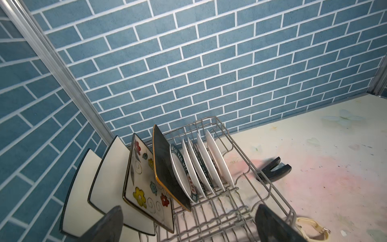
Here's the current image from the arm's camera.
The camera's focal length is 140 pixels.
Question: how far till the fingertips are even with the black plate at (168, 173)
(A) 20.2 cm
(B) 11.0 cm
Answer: A

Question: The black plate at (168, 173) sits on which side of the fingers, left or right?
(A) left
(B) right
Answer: A

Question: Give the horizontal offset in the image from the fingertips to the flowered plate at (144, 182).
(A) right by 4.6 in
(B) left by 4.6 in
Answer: B

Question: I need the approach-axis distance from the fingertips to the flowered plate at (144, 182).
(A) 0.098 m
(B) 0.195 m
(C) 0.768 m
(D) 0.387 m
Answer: B

